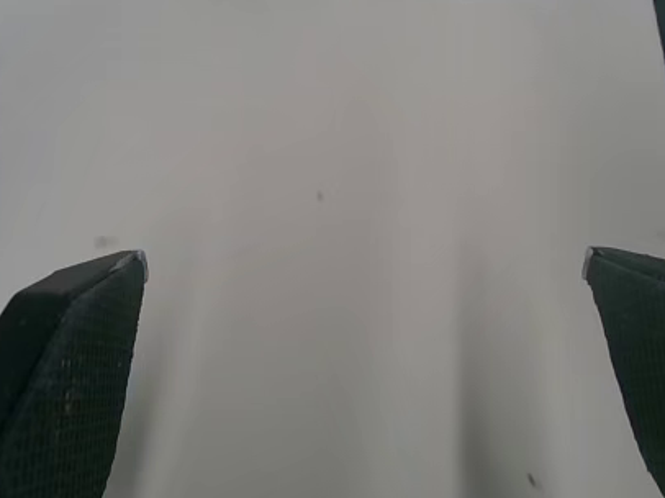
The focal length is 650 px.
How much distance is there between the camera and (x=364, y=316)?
167 mm

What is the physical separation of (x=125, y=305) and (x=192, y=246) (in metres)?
0.087

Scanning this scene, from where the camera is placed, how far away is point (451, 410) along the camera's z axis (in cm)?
15.4

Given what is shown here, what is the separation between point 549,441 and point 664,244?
0.069 metres

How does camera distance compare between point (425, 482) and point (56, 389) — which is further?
point (425, 482)

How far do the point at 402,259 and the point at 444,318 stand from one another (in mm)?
21

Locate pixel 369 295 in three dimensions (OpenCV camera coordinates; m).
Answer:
(0.010, 0.012, 0.171)

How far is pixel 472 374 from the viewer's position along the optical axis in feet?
0.521

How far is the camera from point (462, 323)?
0.546ft

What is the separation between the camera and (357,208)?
0.187 meters

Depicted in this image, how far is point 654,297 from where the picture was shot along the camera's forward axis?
0.084 m

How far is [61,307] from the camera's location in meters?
0.074

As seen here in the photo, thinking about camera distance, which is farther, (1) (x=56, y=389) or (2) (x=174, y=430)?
(2) (x=174, y=430)

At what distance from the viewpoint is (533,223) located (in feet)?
0.605

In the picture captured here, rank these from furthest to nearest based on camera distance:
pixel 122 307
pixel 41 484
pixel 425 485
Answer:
pixel 425 485
pixel 122 307
pixel 41 484

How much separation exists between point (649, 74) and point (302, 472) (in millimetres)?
179

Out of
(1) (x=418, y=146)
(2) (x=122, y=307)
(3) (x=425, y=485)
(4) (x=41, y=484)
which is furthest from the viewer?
(1) (x=418, y=146)

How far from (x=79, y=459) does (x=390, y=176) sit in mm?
137

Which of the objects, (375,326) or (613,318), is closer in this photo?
(613,318)

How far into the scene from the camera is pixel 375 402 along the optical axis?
15.5cm

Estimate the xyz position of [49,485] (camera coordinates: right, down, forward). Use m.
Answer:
(-0.029, 0.024, 0.067)

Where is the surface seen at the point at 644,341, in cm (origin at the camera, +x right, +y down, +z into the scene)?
(4.1, 1.2, 8.7)

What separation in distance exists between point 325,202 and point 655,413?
11.8 centimetres
